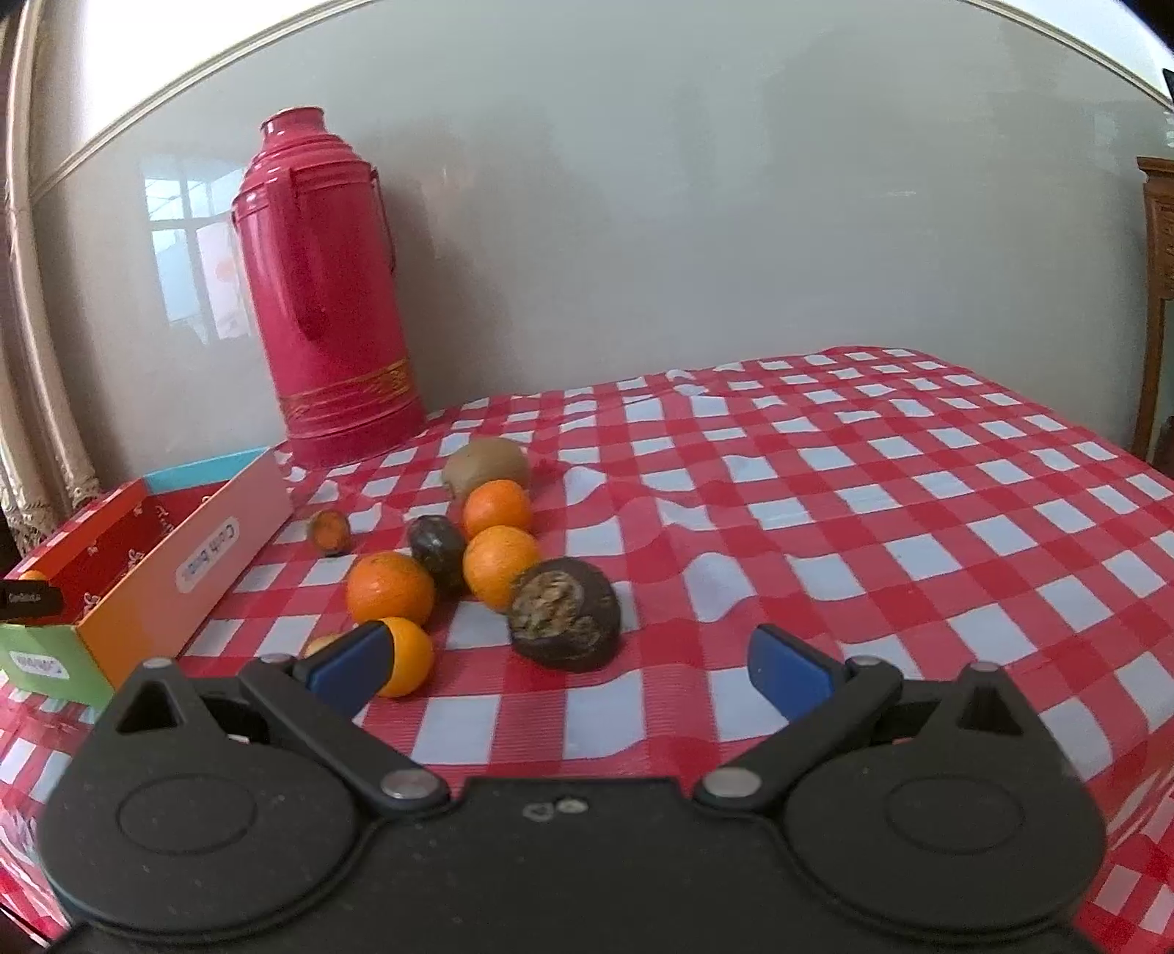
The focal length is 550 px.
The real-world width of the small brown fruit at (564, 610) is close to 4.2 cm.
Of the small brown fruit at (564, 610) and the kiwi at (486, 459), the one in front from the camera's view is the small brown fruit.
